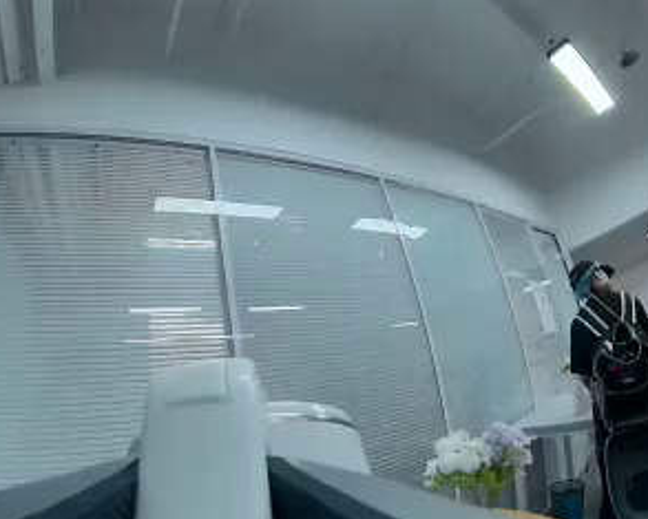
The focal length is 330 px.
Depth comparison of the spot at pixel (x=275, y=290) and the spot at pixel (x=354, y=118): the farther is the spot at pixel (x=354, y=118).
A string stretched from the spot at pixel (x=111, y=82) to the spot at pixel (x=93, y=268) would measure 0.99 m.
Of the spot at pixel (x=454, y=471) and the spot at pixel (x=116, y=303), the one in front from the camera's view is the spot at pixel (x=454, y=471).
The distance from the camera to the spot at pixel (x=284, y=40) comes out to 2.06 m.
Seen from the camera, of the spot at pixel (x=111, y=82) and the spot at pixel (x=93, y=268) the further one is the spot at pixel (x=111, y=82).
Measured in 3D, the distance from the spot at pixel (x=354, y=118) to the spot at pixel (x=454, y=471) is 2.06 m.
